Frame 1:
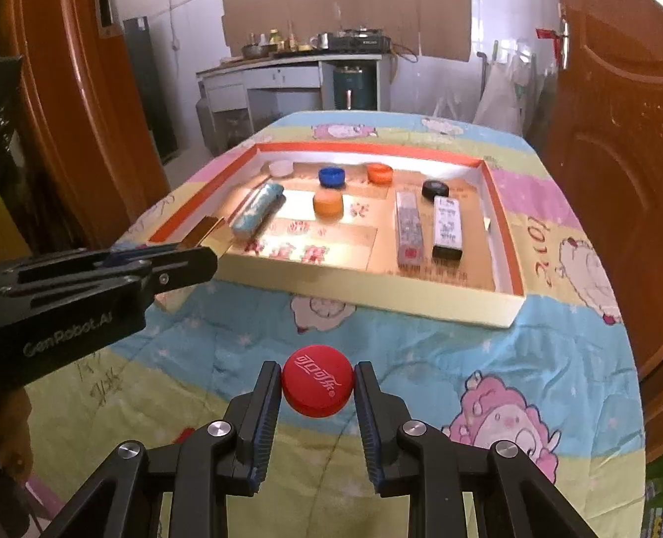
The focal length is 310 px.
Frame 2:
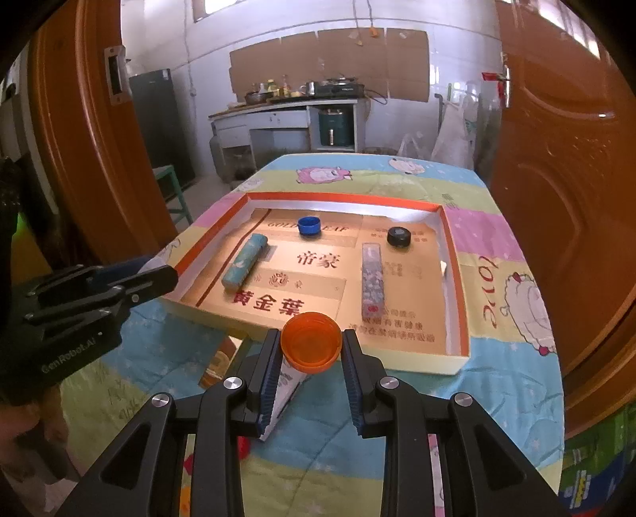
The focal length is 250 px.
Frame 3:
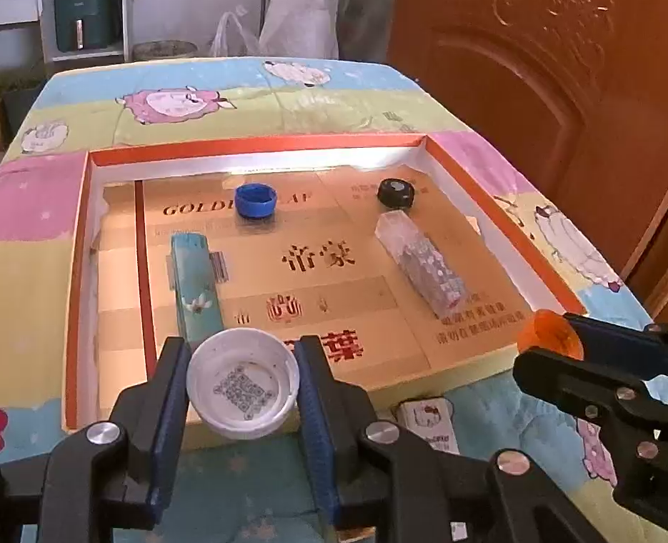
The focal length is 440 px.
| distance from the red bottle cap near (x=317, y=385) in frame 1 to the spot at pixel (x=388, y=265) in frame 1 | 0.14 m |
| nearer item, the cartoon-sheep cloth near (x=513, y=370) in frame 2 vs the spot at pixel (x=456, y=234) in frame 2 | The cartoon-sheep cloth near (x=513, y=370) in frame 2 |
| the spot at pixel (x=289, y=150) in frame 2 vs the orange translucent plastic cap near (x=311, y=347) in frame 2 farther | The spot at pixel (x=289, y=150) in frame 2 |
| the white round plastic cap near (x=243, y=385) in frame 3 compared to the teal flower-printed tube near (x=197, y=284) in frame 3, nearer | The white round plastic cap |
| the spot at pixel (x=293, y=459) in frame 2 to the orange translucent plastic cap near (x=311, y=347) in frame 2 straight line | 0.10 m |
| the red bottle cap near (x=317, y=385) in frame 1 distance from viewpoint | 0.11 m |
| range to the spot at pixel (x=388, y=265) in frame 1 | 0.24 m |
